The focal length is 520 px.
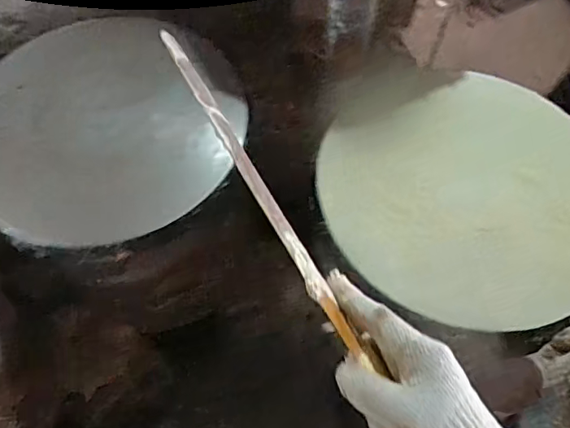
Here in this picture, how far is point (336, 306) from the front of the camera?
0.399m

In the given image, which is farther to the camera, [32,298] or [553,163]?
[32,298]

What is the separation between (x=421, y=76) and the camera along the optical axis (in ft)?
3.387

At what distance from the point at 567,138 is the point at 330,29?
39.1cm

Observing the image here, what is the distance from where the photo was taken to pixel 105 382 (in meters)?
0.957

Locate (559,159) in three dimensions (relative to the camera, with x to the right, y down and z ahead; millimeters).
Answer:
(376, -75, 725)

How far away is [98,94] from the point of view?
692mm

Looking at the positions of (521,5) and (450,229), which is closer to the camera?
(450,229)

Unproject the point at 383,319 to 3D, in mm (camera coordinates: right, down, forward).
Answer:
(72, 77, 383)

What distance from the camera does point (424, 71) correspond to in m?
1.026

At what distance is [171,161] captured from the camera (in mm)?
684

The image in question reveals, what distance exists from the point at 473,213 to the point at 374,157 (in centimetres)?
14.5

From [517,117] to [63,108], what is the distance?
0.632m

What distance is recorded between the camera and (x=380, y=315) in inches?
15.21

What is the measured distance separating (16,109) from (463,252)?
0.618m

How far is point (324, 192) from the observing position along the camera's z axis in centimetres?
67.1

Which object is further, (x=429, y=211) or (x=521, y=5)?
(x=521, y=5)

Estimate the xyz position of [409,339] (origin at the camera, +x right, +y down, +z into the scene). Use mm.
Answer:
(88, 89, 375)

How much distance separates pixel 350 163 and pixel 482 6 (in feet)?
7.230

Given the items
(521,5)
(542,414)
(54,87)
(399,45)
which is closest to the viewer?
(54,87)

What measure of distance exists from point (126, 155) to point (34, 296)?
1.301 feet

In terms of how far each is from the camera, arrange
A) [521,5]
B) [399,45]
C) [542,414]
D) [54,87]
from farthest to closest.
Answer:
[521,5] > [399,45] > [542,414] > [54,87]

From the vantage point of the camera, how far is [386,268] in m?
0.626
